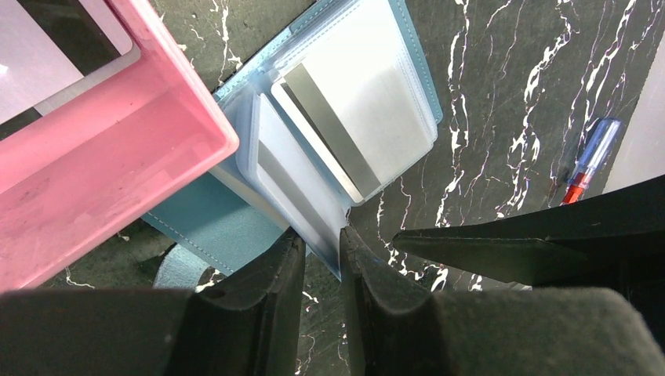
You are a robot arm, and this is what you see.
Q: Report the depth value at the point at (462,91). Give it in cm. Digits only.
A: 22.8
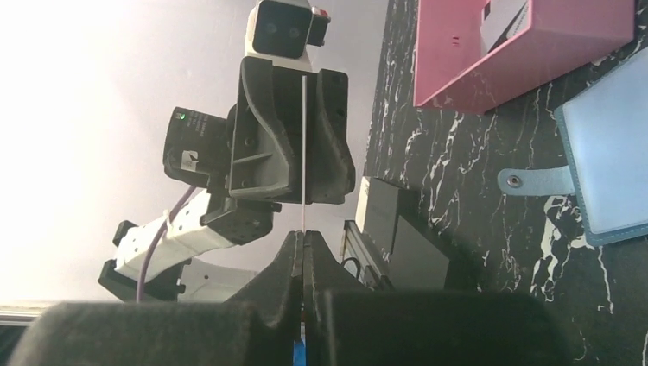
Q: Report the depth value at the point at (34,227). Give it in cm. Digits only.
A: 84.4
